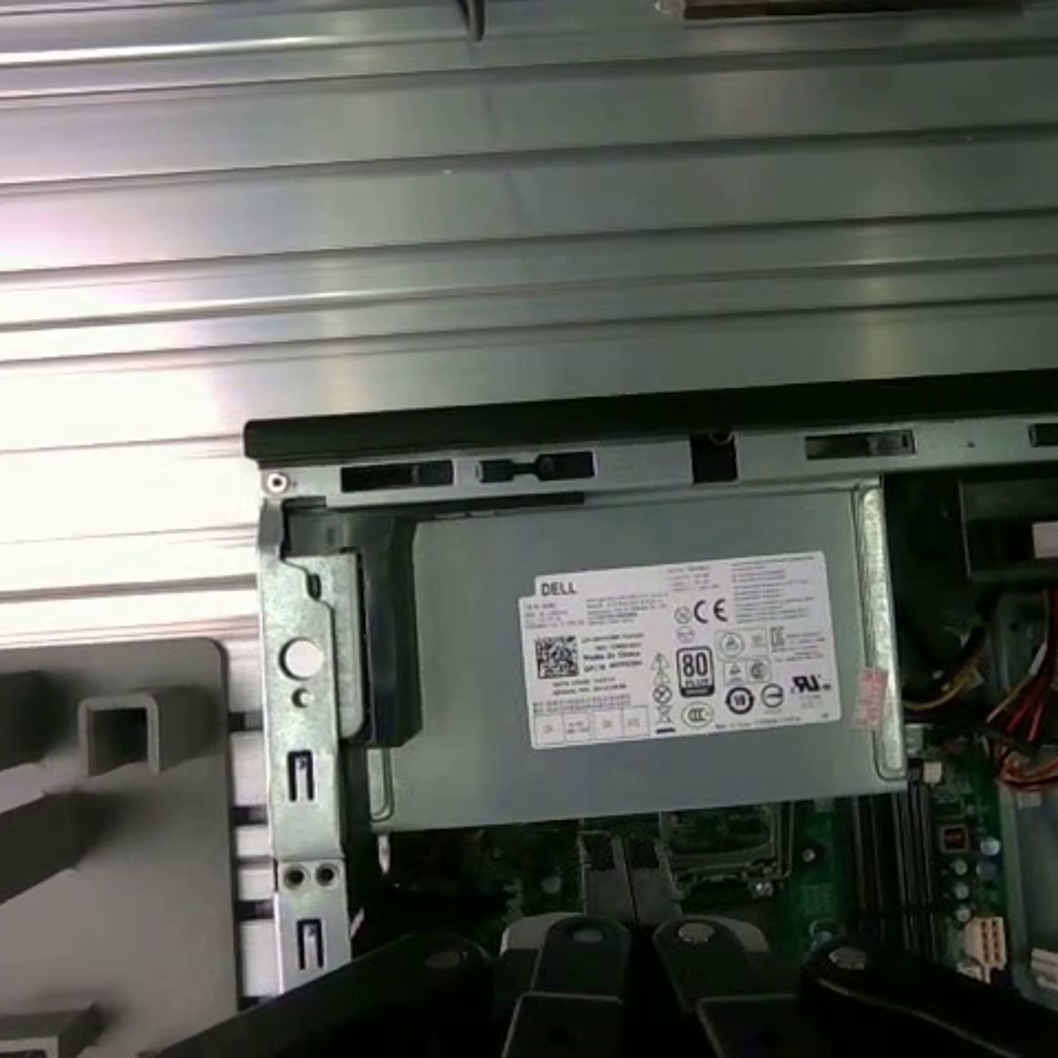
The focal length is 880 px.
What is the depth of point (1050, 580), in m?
0.224
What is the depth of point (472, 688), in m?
0.215
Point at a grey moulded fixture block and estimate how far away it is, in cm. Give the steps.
Position in the image: (162, 726)
Opposite edges: (79, 739), (211, 725)
Apparent size = sqrt((211 - 79)^2 + (739 - 725)^2) = 133 px
Real size: about 5.1 cm
Depth = focal length * real size / apparent size = 880 * 5.1 / 133 = 33.7 cm
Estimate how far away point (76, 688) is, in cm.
36.4
